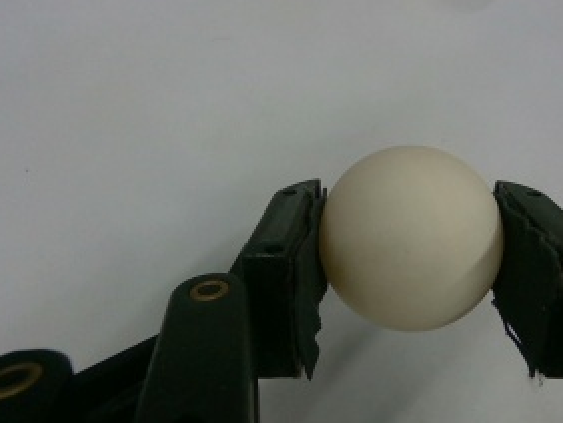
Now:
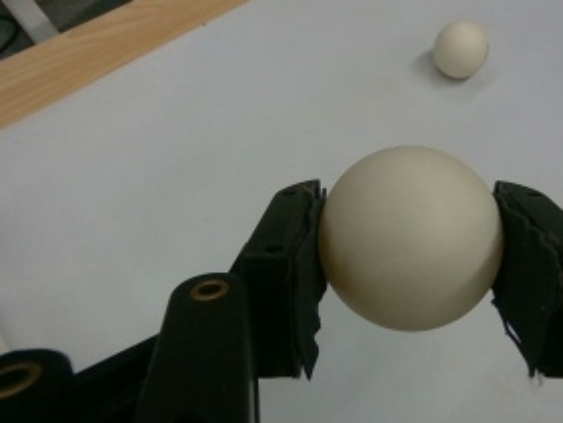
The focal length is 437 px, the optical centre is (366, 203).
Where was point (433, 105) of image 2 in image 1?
[424, 12]
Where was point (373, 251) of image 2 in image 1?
moved
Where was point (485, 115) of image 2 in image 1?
[502, 33]
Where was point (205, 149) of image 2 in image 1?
[47, 54]
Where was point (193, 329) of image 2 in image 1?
on the gripper
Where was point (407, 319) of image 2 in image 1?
on the gripper
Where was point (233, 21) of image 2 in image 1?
out of view
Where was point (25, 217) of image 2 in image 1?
out of view
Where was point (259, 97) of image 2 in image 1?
out of view
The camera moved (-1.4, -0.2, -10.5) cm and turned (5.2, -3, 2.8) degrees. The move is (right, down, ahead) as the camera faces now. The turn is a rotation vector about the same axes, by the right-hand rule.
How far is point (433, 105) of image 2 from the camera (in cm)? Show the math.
Same point in image 1: (424, 12)
Lens distortion: small
Corrected for the turn = (424, 12) rotated by (-5.2, 3, -2.8) degrees = (437, 53)
Shift in y = 53 - 105 = -52 px
Pixels from centre = 53 - 203 = -150 px
Depth = (focal length × move down - pixels from centre × move ahead) / shift = (437 × (-0.2) - (-150) × (-10.5)) / (-52) = (-87.4 - 1575) / (-52) = -1662.4 / (-52) = 32.0 cm
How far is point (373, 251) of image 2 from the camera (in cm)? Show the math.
Same point in image 1: it moved, so can't triangulate
Estimated depth ≈ 8.3 cm
